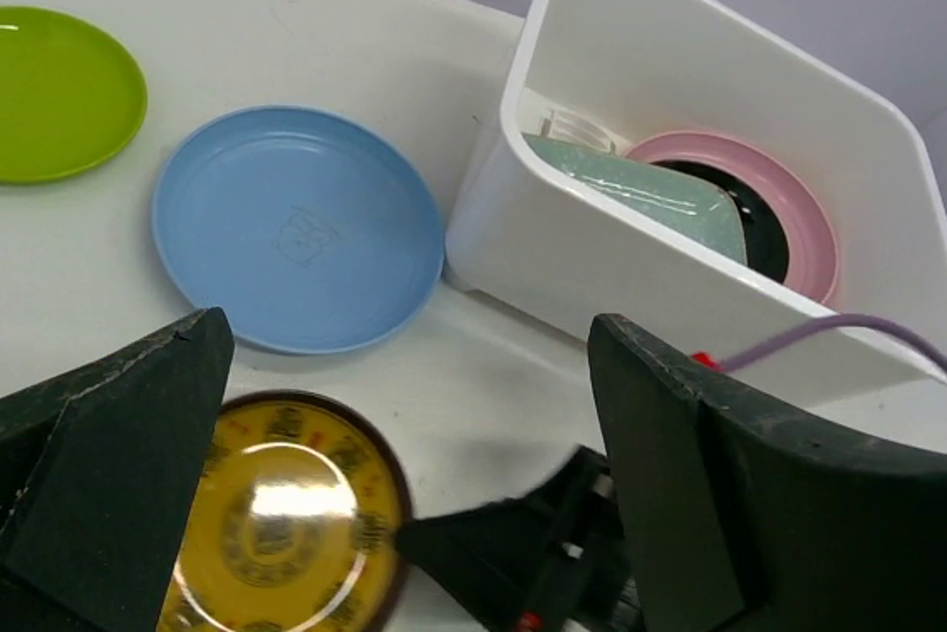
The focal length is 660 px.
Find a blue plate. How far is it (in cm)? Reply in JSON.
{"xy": [295, 222], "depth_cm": 47.1}
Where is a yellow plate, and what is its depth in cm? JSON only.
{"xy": [292, 564], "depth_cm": 35.0}
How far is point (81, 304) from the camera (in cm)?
39.2
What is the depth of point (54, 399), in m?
0.093
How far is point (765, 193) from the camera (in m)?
0.579
